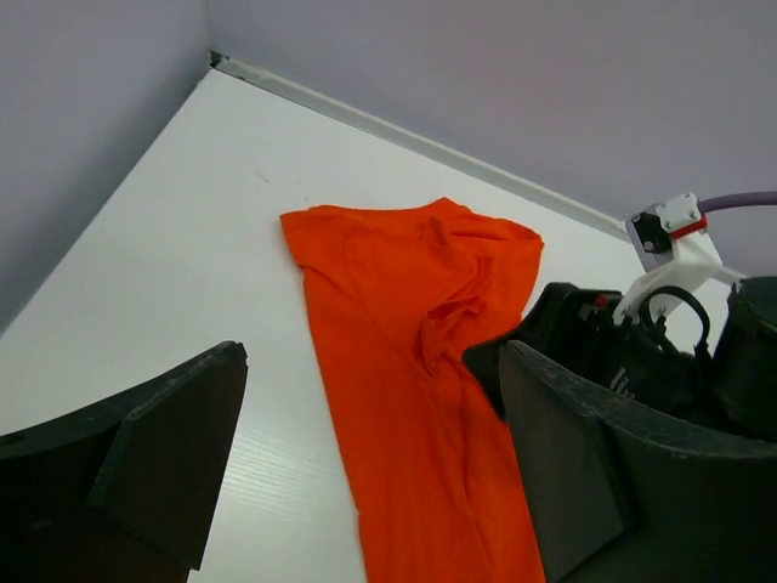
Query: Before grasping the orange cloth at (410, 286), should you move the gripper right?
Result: Yes.
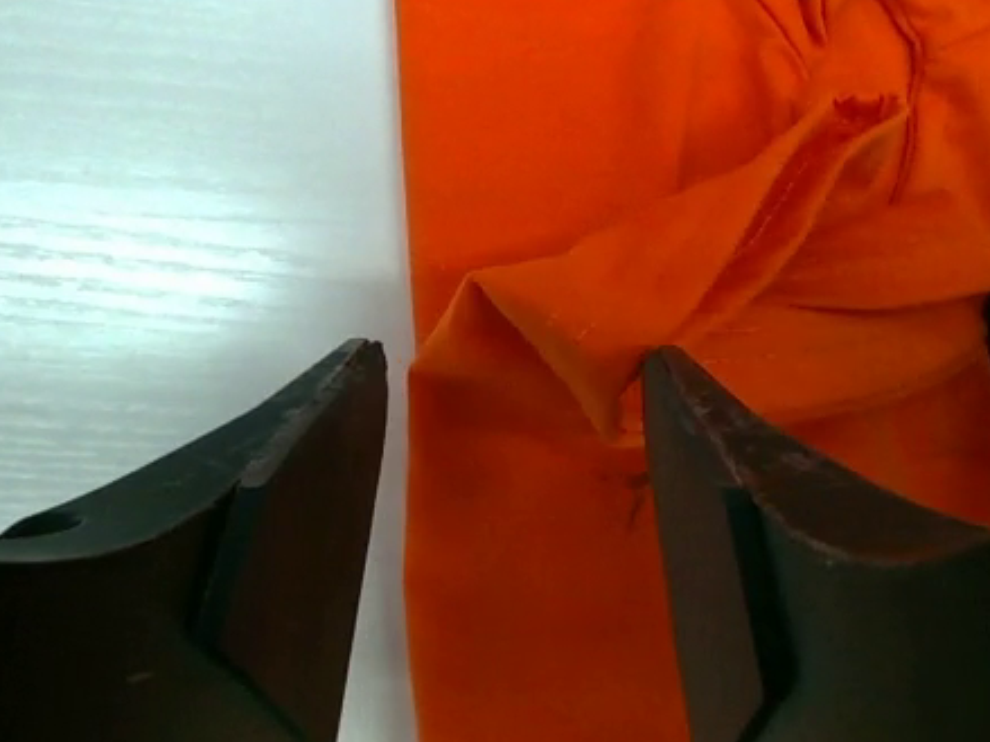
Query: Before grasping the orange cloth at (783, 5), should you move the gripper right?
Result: Yes.
